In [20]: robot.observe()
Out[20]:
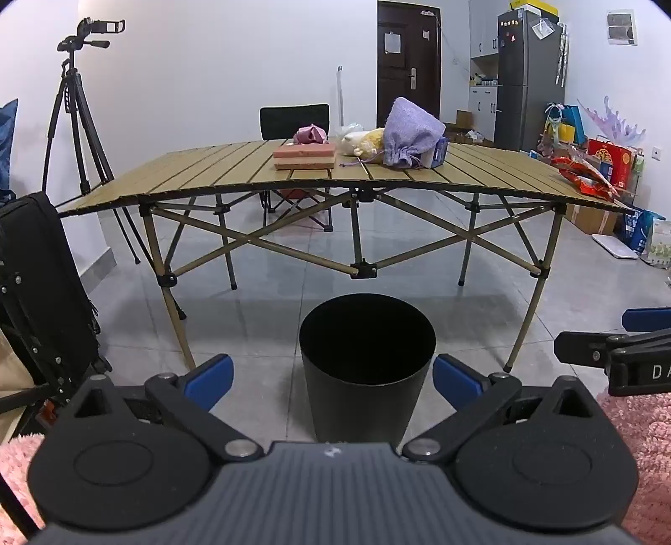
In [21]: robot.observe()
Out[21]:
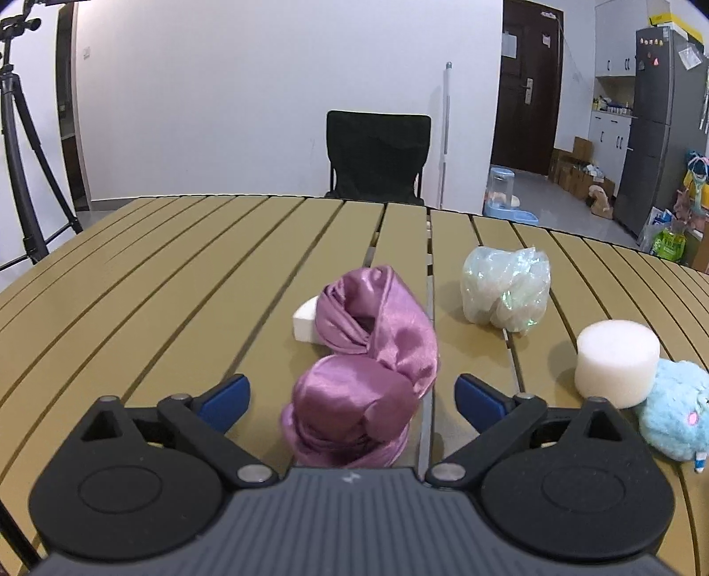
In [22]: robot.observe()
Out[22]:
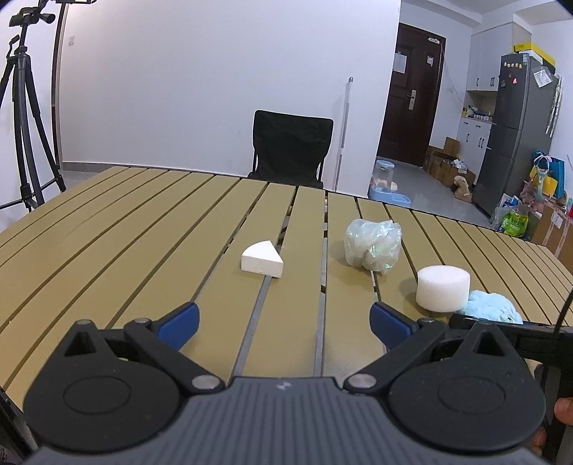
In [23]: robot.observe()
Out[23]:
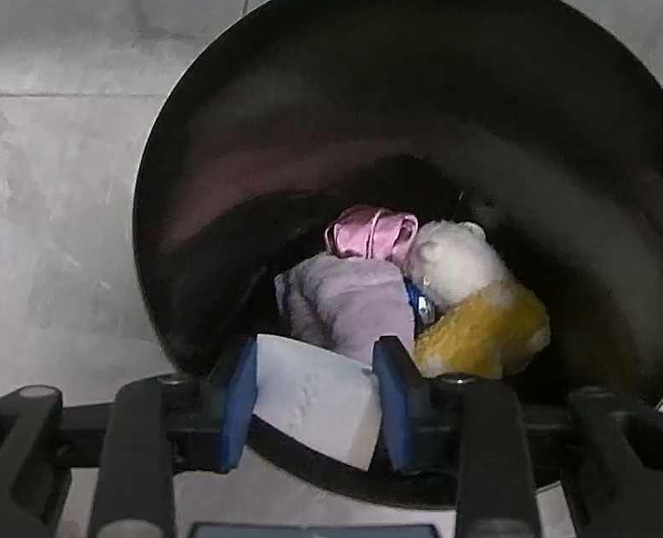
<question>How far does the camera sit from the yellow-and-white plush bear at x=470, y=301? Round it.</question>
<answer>The camera is 40 cm from the yellow-and-white plush bear at x=470, y=301.</answer>
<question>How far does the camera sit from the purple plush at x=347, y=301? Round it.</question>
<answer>Maybe 36 cm.</answer>
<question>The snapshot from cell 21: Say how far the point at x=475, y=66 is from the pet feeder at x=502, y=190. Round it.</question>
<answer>Somewhere around 65 cm.</answer>
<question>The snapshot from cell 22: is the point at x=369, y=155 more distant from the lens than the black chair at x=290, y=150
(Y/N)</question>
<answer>Y</answer>
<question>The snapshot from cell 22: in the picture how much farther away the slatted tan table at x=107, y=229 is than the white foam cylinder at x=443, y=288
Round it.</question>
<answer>About 9 cm further away.</answer>
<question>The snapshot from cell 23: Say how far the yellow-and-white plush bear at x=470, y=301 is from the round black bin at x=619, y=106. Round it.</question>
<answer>Straight line: 18 cm.</answer>
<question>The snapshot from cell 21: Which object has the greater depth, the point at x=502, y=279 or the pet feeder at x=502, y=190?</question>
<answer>Probably the pet feeder at x=502, y=190.</answer>
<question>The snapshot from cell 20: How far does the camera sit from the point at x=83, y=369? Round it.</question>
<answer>About 60 cm.</answer>
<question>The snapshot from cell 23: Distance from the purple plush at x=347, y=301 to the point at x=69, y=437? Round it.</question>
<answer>roughly 27 cm</answer>
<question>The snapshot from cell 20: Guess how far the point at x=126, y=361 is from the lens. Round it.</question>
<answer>It's about 75 cm away.</answer>
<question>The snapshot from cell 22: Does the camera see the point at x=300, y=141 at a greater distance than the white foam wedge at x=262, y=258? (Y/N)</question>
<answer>Y</answer>
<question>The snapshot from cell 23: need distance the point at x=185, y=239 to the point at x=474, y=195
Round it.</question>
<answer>~22 cm</answer>
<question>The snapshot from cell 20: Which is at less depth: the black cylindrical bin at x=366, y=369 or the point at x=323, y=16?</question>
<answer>Going with the black cylindrical bin at x=366, y=369.</answer>
